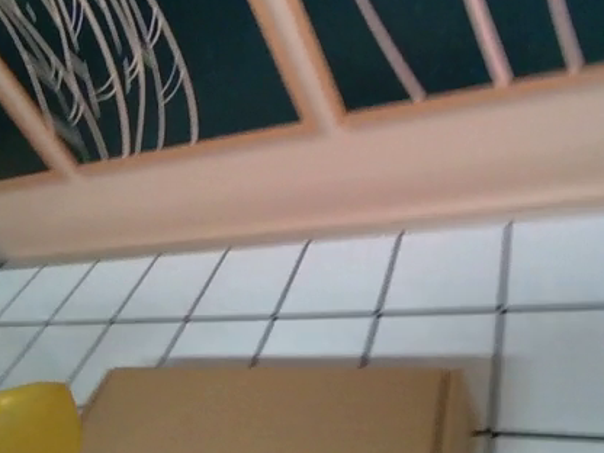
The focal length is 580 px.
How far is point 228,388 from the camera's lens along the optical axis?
1.322 ft

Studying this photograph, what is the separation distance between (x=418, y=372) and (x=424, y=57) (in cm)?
25.3

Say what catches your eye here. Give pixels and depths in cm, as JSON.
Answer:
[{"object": "box", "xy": [272, 449], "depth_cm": 35.3}]

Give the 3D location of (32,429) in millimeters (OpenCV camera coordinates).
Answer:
(-39, 29, 87)

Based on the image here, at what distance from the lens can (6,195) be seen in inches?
30.36

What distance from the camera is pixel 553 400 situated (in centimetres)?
35.1

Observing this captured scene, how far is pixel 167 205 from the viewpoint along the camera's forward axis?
68.0 centimetres

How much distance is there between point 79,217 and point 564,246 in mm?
581

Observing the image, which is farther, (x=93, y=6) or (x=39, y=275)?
(x=39, y=275)

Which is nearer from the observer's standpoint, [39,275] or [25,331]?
[25,331]

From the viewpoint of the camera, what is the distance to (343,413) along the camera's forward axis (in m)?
0.35

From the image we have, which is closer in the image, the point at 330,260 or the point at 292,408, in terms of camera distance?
the point at 292,408

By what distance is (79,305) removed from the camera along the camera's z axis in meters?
0.67

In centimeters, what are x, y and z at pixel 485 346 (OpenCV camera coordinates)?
(13.1, 8.5, 40.3)

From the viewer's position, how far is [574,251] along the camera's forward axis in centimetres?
43.3

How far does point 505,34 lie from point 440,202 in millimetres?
173

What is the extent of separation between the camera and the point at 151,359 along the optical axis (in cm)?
54.4

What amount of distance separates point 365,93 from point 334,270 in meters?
0.16
